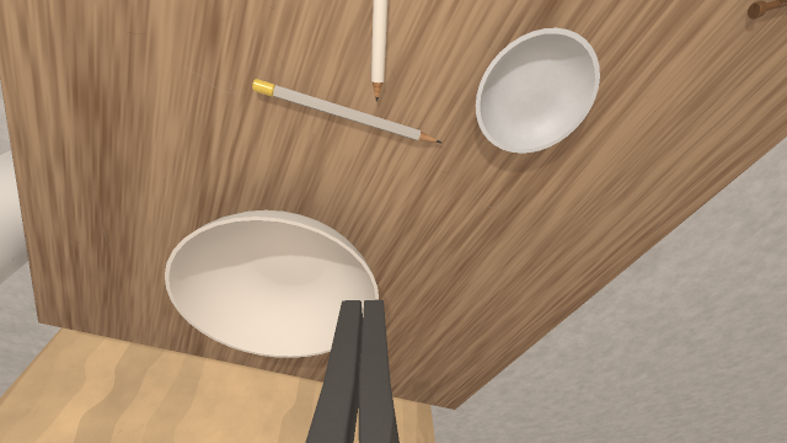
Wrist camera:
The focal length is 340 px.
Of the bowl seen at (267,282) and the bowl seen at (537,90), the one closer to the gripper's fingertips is the bowl seen at (537,90).
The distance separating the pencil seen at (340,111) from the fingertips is 0.166 metres.
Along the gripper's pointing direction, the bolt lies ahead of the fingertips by 0.168 metres.
